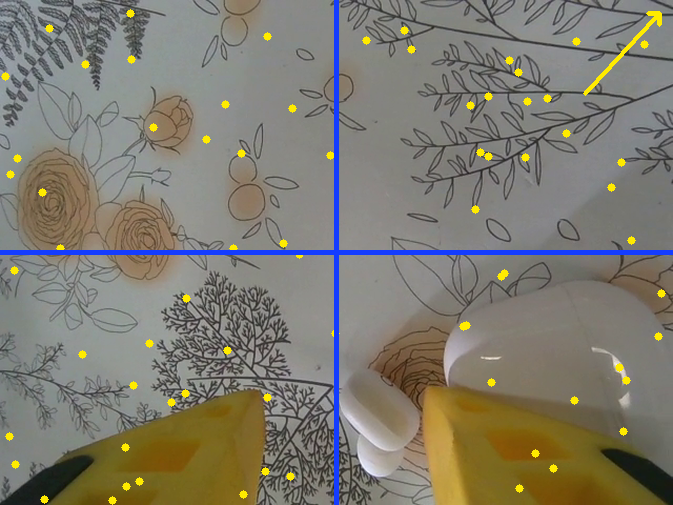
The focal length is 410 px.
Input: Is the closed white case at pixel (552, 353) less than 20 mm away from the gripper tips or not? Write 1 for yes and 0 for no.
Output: 0
